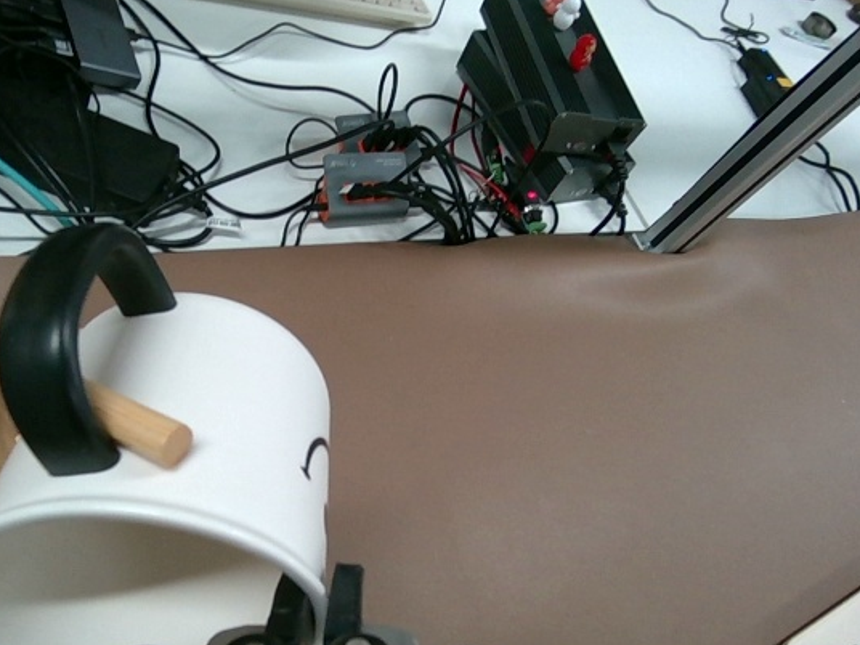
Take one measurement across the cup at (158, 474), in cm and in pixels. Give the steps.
True size ≈ 7.0 cm
Edges: (21, 438), (325, 519)
Size in pixels = √((325 - 21)² + (519 - 438)²) = 315 px
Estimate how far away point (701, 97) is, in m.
1.025
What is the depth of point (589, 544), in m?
0.550
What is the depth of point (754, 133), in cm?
63.6
